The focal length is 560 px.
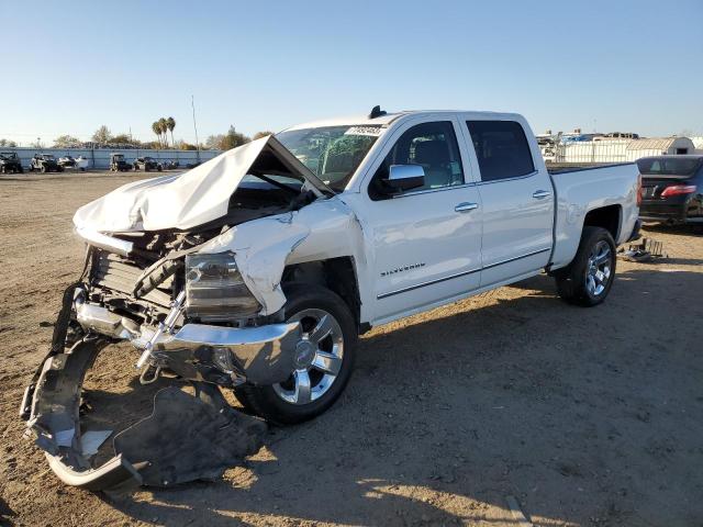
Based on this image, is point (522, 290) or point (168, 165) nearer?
point (522, 290)

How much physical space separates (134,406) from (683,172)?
37.0ft

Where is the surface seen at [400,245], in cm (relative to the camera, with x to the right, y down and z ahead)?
(37, -14, 424)

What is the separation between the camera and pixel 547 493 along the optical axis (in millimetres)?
3006

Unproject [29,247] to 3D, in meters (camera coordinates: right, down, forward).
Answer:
(-6.24, -0.31, 10.80)

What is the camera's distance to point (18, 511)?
9.52ft

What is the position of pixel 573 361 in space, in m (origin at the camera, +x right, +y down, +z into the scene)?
(1.92, 0.85, 4.82)

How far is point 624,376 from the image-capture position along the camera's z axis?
4.52m

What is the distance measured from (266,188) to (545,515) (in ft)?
9.57

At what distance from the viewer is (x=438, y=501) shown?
9.71ft

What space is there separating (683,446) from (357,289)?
231 cm

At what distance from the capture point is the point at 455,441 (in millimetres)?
3537

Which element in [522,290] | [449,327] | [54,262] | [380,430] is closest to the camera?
[380,430]

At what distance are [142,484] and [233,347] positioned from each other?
832 millimetres

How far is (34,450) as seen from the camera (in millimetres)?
3496

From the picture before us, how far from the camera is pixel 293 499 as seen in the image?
9.85 feet

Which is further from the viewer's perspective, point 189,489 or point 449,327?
point 449,327

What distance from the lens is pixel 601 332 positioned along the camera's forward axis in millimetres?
5582

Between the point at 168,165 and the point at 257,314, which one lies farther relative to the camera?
the point at 168,165

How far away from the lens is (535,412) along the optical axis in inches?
154

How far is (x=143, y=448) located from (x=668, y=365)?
4.20m

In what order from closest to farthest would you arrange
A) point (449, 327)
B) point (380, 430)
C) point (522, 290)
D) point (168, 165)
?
1. point (380, 430)
2. point (449, 327)
3. point (522, 290)
4. point (168, 165)

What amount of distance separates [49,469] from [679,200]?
37.3 ft
